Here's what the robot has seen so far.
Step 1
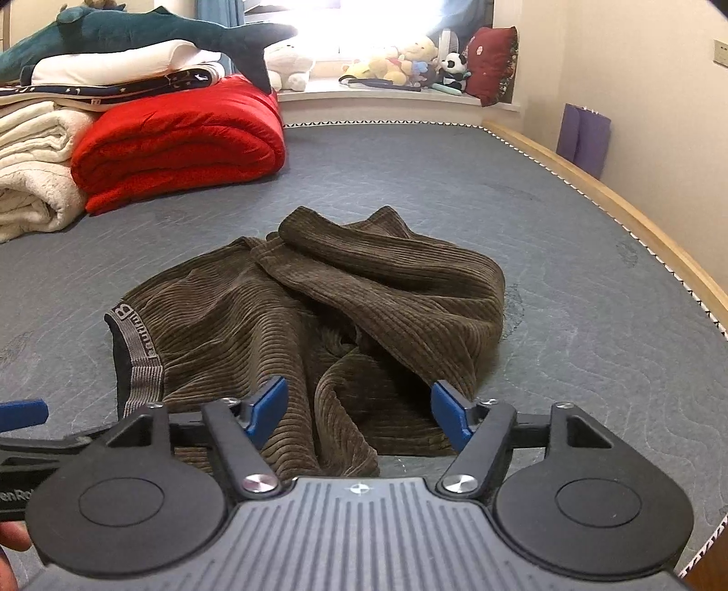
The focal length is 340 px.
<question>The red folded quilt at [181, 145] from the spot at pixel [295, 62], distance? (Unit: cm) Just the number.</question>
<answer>77.0</answer>
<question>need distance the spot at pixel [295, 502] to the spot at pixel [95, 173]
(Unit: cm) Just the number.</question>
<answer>103.9</answer>
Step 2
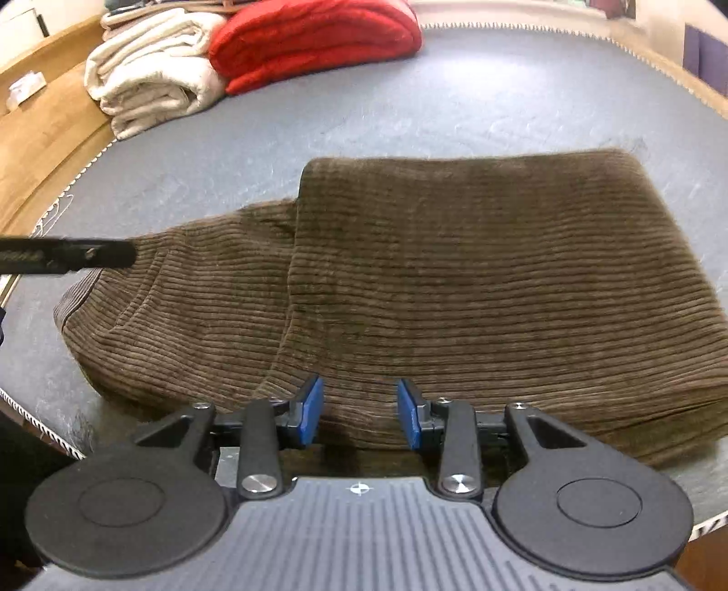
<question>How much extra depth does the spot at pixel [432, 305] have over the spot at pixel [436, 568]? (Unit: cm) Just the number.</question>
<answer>12.7</answer>
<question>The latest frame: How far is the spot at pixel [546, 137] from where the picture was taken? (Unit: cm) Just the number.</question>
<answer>36.5</answer>
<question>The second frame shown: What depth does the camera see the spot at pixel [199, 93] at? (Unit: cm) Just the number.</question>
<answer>77.5</answer>
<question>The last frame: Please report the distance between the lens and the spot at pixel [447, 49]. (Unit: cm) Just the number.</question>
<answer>69.8</answer>
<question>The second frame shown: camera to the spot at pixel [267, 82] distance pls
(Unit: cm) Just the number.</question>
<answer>78.6</answer>
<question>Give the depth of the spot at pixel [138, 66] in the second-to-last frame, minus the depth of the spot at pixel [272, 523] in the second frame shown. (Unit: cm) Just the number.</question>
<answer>54.2</answer>
